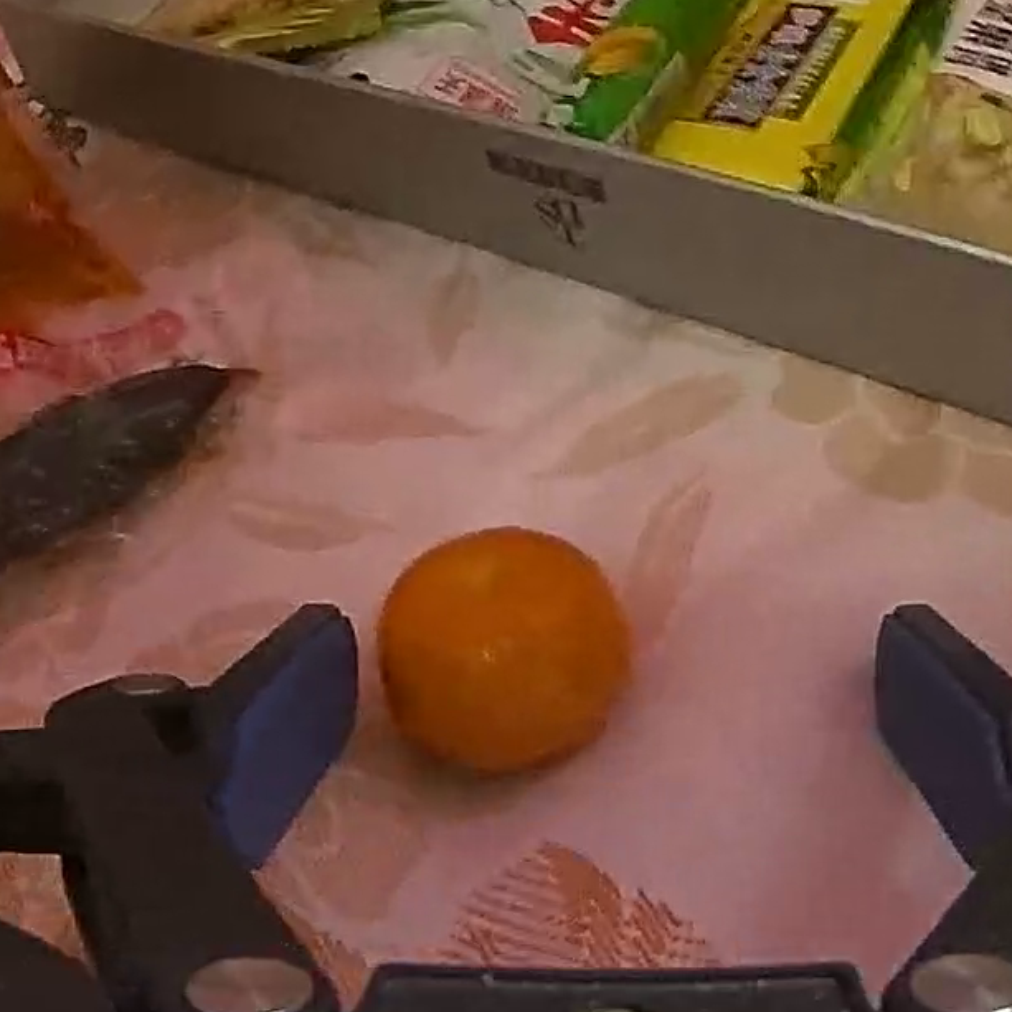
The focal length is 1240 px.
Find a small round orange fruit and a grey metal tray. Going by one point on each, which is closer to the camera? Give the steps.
Small round orange fruit: at (506, 647), depth: about 15.4 cm
Grey metal tray: at (931, 322), depth: about 18.3 cm
Comparison: 15.4 < 18.3
Closer: small round orange fruit
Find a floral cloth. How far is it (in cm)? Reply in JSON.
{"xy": [766, 487], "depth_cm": 18.9}
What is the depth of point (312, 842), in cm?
15.2
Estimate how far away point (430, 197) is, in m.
0.233
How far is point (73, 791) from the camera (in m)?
0.076
